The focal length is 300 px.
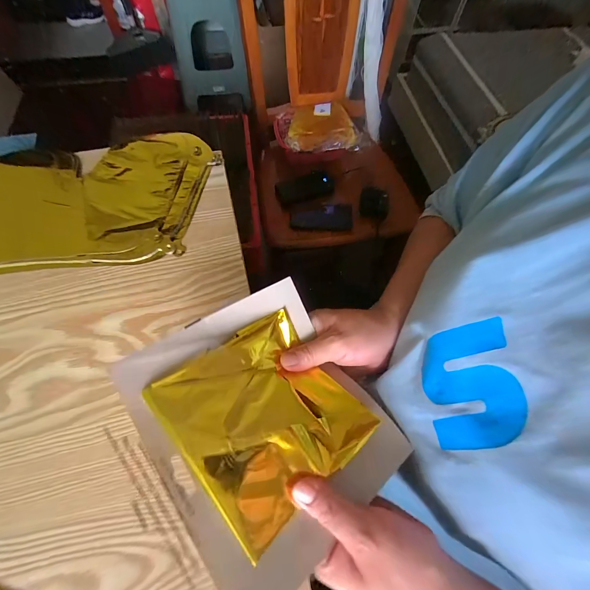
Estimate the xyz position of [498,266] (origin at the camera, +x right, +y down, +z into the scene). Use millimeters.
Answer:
(134, -19, 200)

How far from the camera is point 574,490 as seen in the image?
0.150 metres

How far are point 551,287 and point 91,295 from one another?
1.376 ft

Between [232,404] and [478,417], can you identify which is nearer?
[478,417]

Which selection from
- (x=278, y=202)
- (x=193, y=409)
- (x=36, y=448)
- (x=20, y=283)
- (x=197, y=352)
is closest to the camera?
(x=193, y=409)

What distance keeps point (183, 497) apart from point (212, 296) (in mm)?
200

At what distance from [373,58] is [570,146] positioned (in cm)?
93.7

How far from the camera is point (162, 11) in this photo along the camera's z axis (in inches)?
62.22

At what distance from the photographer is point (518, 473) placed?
16.6cm

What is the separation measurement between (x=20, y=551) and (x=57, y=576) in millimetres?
39

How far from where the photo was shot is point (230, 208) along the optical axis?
0.402 m

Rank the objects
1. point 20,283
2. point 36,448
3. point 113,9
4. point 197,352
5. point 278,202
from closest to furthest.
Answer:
point 197,352 < point 36,448 < point 20,283 < point 278,202 < point 113,9

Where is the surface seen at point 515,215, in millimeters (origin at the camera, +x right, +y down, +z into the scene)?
(150, -54, 206)

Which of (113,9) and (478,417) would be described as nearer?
(478,417)

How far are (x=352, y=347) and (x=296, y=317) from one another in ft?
0.190

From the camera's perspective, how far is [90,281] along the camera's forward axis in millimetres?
353

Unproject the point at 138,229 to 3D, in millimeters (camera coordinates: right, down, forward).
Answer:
(-194, -81, 376)

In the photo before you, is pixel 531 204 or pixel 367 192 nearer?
pixel 531 204

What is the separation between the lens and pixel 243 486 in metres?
0.215

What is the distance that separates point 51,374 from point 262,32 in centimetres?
179.8

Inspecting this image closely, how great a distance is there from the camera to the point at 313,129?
0.886m

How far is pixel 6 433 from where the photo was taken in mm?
286

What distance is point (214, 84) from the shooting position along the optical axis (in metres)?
1.673
